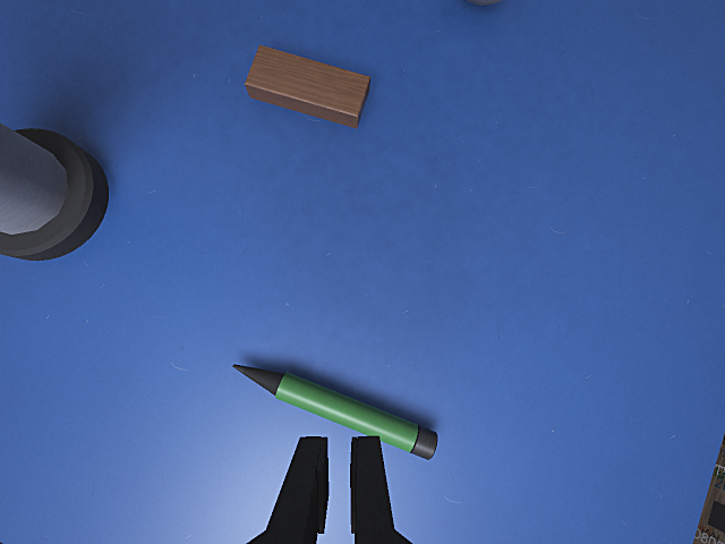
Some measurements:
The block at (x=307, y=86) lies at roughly 273 mm from the camera.
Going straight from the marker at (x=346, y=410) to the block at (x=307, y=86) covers 226 mm.
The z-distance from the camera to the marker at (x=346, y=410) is 240 mm.
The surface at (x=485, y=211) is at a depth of 283 mm.
